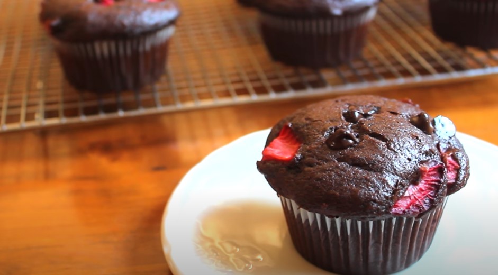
The physical length of the red strawberry slice at pixel (420, 192) comes to roughly 2.4 cm.
The red strawberry slice at pixel (420, 192) is at a depth of 28.7 cm.
In the real world, the longest dimension of the muffin top at pixel (364, 157) is about 7.7 cm.
The white paper cupcake wrapper at pixel (115, 61) appears at a camera distance of 45.9 cm.
